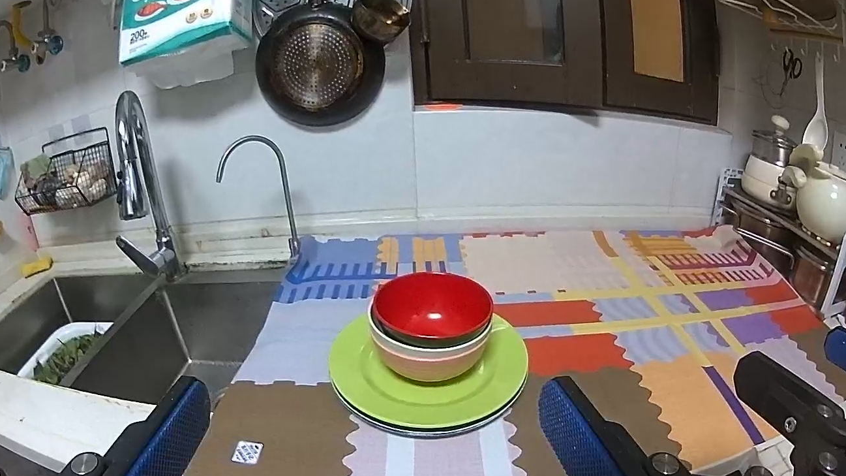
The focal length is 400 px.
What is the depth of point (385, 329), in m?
0.358
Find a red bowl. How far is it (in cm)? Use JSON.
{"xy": [420, 305], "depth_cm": 42.0}
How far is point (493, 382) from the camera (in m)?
0.371
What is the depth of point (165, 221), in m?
0.669
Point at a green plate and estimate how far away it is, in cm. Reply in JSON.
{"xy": [362, 379], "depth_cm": 39.2}
